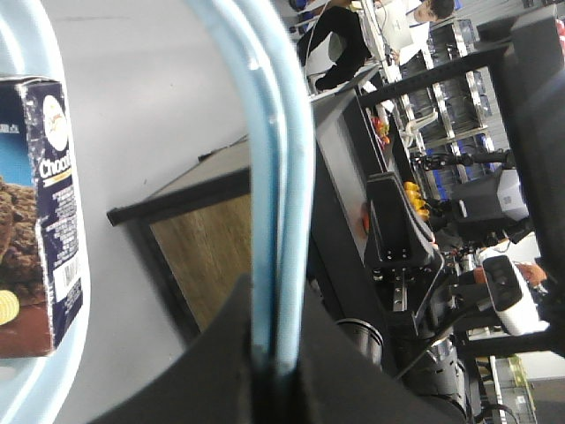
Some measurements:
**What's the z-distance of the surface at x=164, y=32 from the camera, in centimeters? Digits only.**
194.6

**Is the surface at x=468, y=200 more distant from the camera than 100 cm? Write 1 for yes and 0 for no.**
1

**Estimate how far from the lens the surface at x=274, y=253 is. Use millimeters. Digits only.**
82

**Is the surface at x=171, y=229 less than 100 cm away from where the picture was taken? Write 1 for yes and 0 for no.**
0

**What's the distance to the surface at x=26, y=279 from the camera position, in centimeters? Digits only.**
19.8

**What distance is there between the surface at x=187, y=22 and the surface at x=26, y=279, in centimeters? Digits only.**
214.8

